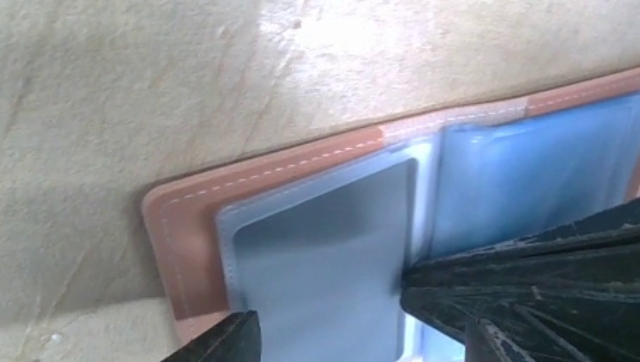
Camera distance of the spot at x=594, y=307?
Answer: 14.5 cm
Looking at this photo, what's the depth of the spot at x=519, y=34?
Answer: 15.3 cm
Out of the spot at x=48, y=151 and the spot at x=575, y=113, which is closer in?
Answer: the spot at x=48, y=151
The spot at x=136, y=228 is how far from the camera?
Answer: 14.2 cm
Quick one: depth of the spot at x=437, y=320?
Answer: 17.7 cm
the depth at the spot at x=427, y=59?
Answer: 14.7 cm
